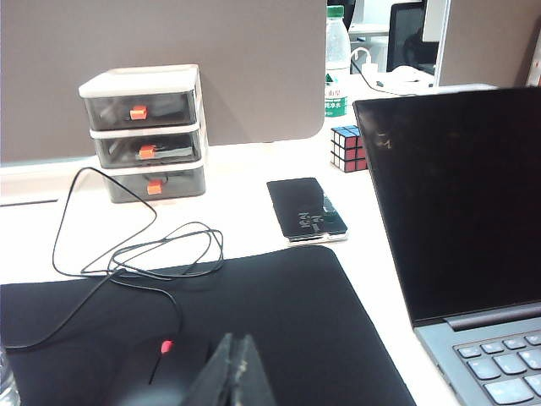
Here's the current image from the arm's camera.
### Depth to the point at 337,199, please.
It's roughly 20.1 inches from the lens.

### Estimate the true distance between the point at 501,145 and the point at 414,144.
Looks like 3.1 inches.

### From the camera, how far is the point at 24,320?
Estimated at 12.9 inches.

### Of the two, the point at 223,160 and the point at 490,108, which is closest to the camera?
That would be the point at 490,108.

